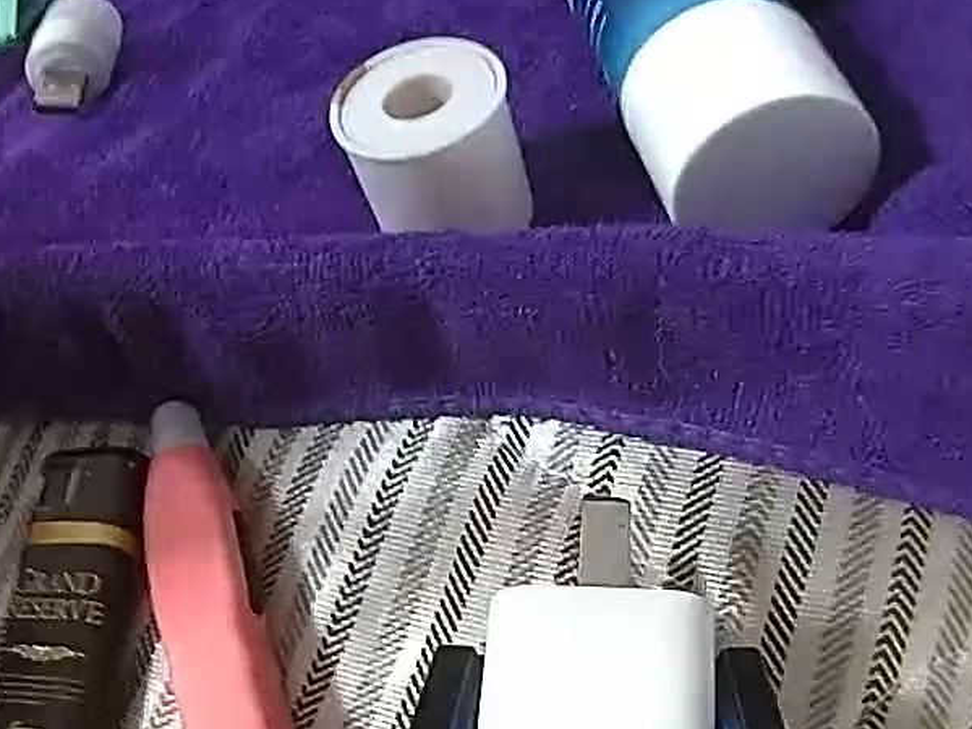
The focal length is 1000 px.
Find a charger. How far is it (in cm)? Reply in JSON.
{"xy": [598, 668], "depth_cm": 10.1}
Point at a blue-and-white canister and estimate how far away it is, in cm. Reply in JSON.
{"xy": [752, 135], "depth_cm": 14.0}
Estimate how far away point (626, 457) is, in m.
0.153
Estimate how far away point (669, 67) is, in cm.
14.8
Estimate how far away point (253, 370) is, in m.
0.154
